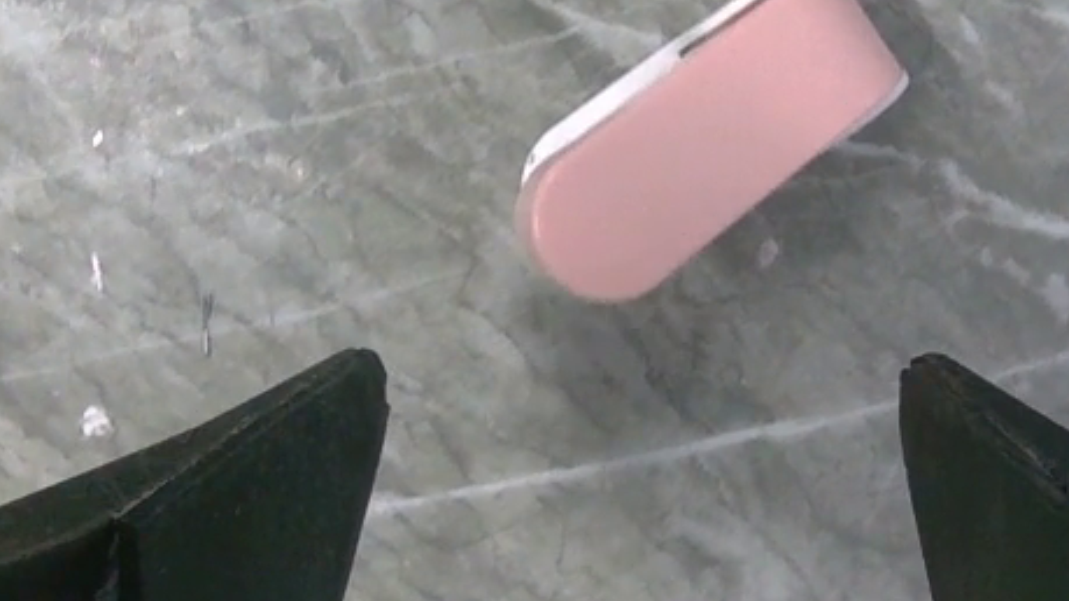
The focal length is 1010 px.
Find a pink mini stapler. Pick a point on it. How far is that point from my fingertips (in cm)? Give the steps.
Where the fingertips would meet: at (640, 376), depth ≈ 14.9 cm
Pink mini stapler: at (760, 89), depth ≈ 14.2 cm
Forward = object depth - fingertip depth = 14.2 - 14.9 = -0.7 cm
Right of the fingertips ≈ 1.7 cm
Down from the fingertips ≈ -4.1 cm
Distance = √(forward² + right² + down²) = √((-0.7)² + 1.7² + (-4.1)²) = 4.5 cm
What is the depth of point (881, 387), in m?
0.19
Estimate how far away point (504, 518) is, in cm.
19.6
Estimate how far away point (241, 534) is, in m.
0.10
